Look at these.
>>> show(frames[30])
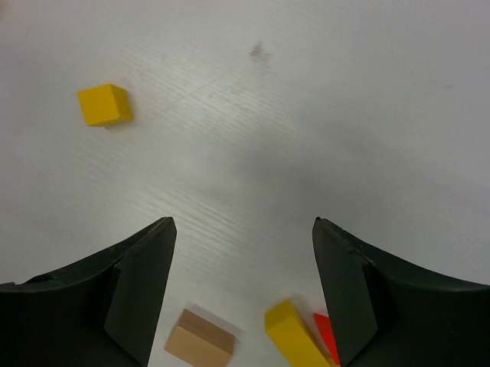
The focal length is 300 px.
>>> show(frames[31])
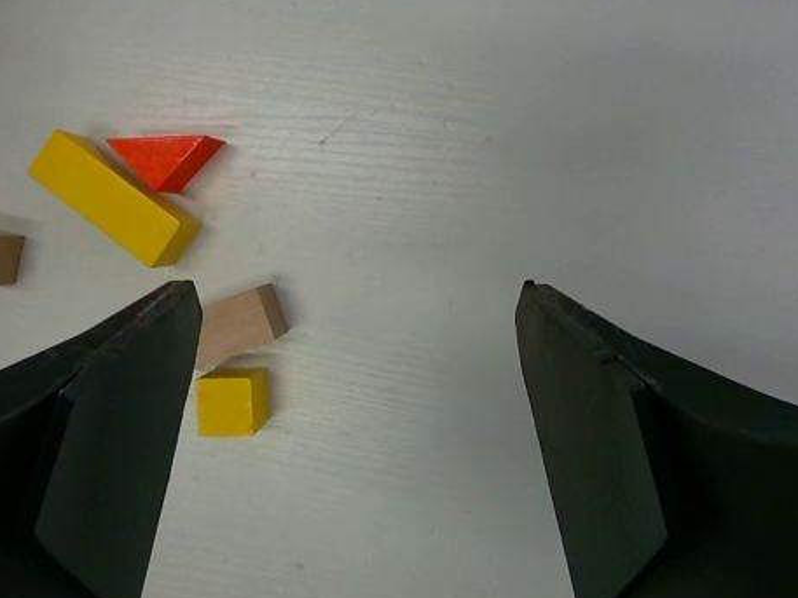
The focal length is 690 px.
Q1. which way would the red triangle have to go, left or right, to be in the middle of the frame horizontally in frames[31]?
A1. Right.

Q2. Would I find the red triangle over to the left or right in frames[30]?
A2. Right.

